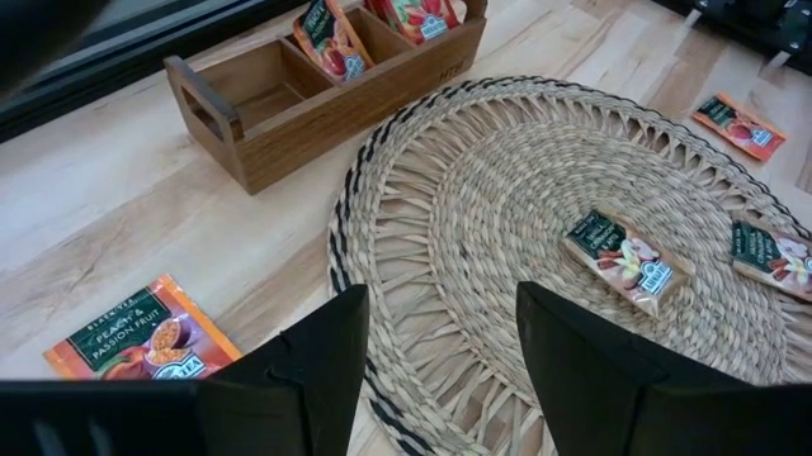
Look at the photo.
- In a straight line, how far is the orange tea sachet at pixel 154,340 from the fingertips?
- That's about 18.6 centimeters.
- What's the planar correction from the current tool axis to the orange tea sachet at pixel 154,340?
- It's 14.7 centimeters left and 7.3 centimeters down in the gripper's frame.
